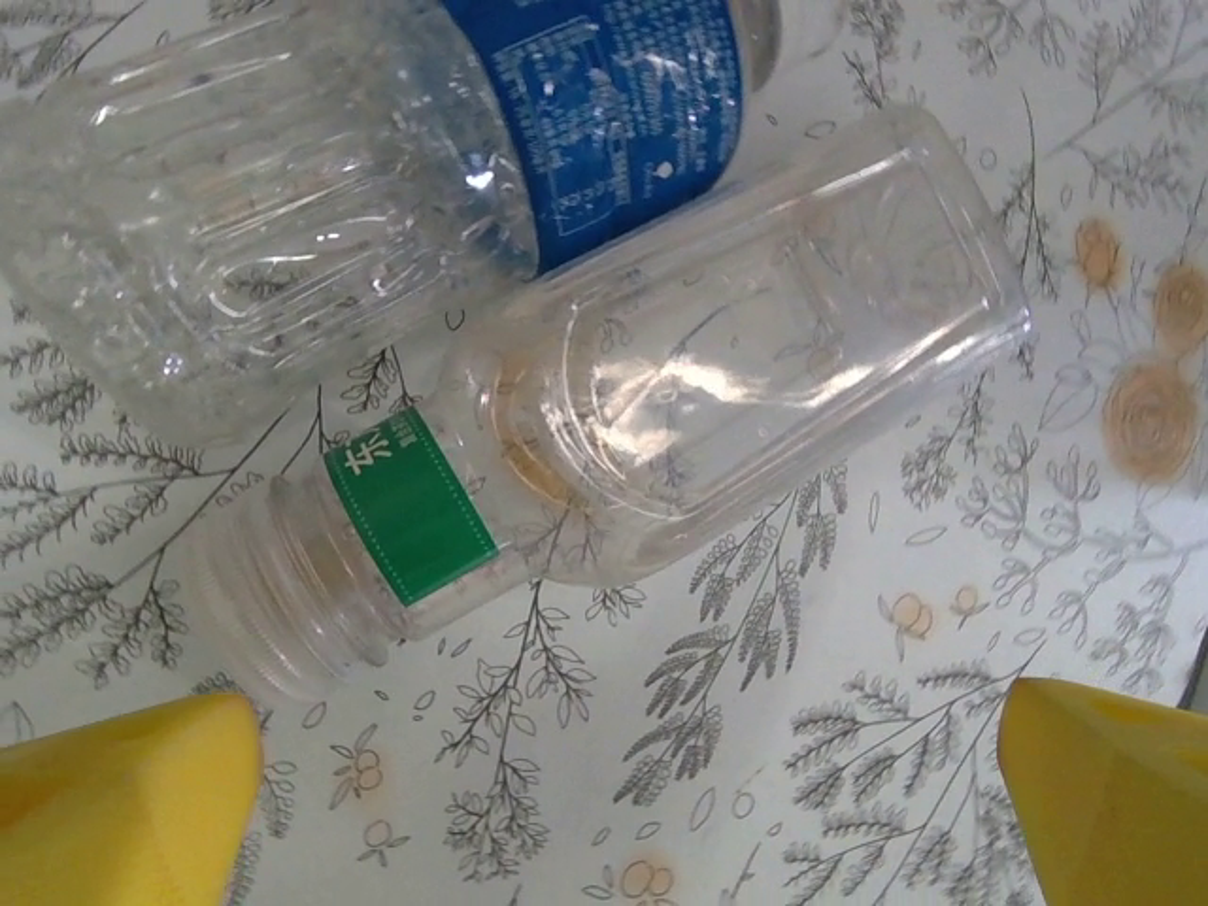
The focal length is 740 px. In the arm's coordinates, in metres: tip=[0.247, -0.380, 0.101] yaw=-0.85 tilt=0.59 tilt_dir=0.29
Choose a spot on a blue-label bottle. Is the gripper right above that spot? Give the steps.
Blue-label bottle: at (380, 170)
Where the gripper would land: (526, 626)
Gap right in the image ≈ -0.031 m
Gap up in the image ≈ 0.079 m
Image right, in the arm's axes = (cos(yaw), sin(yaw)) = (cos(-0.85), sin(-0.85)) = (0.660, -0.751)
Image up, in the arm's axes = (-sin(yaw), cos(yaw)) = (0.751, 0.660)
Move = gap right × image right + gap up × image up = -0.031 × (0.660, -0.751) + 0.079 × (0.751, 0.660) = (0.039, 0.075) m
New position = tip + move = (0.247, -0.380) + (0.039, 0.075) = (0.286, -0.305) m
Distance to move = √(0.039² + 0.075²) = 0.085 m
Lined up (within 0.02 m)? 0.085 ≥ 0.02, so no
